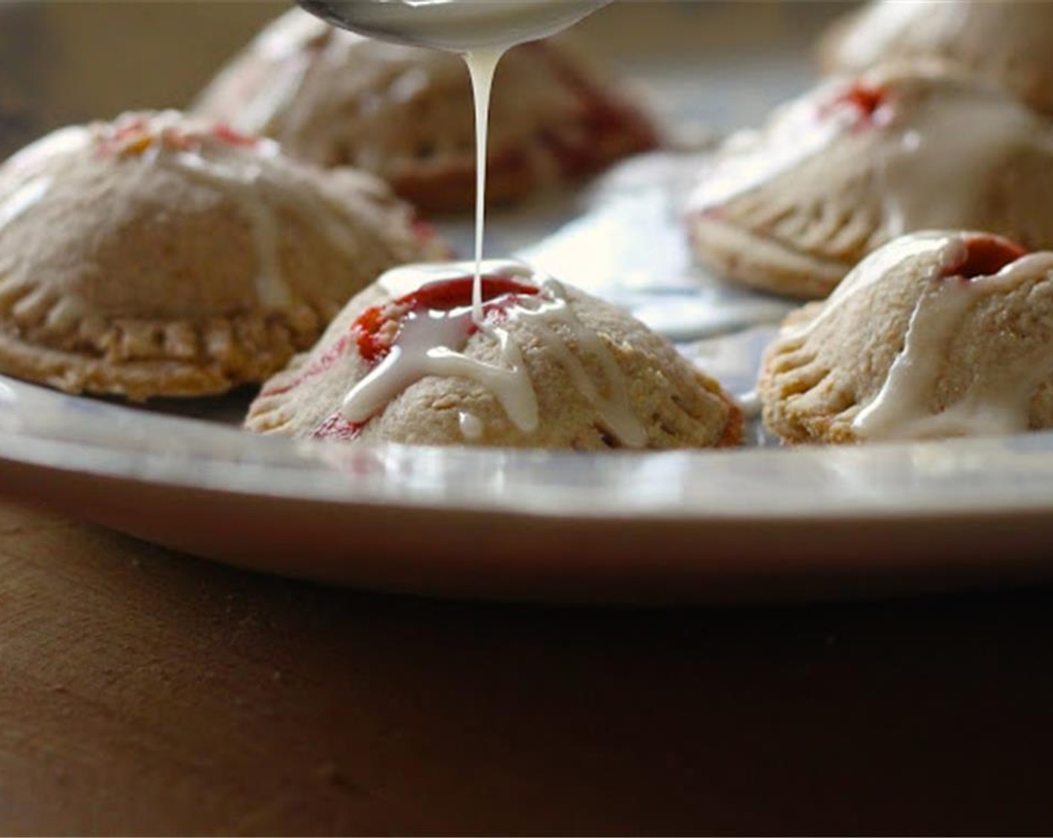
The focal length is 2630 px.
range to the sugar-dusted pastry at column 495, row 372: 41.1 cm
